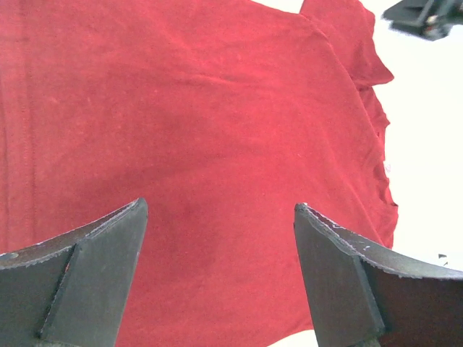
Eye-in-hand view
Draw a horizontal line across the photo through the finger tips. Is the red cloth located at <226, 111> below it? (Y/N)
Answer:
N
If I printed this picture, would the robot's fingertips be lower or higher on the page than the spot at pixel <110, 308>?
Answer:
higher
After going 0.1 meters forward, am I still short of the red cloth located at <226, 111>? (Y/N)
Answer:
Y
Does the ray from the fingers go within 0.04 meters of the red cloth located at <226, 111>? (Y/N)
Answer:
N
